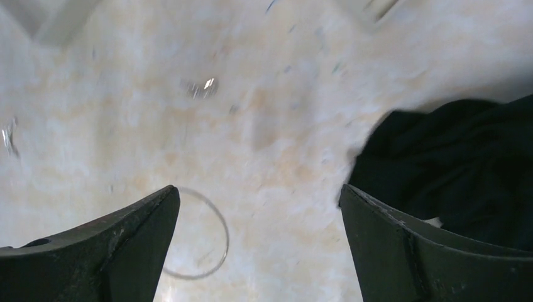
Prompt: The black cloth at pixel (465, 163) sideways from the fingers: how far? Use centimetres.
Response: 15.2 centimetres to the right

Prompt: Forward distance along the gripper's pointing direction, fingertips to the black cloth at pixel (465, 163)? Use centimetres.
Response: Roughly 4.1 centimetres

